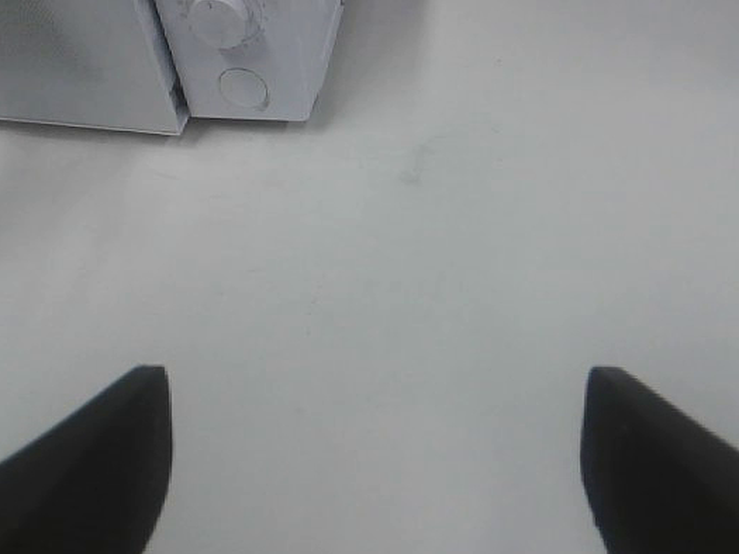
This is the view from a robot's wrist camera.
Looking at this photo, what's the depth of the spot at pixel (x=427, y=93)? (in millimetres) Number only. 568
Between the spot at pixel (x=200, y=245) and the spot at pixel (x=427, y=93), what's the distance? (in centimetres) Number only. 22.6
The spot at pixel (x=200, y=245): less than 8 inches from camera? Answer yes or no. no
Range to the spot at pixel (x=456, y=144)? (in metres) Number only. 0.527
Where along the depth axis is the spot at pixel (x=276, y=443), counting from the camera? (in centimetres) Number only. 38.2
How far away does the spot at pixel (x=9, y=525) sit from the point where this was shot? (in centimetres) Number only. 7.2
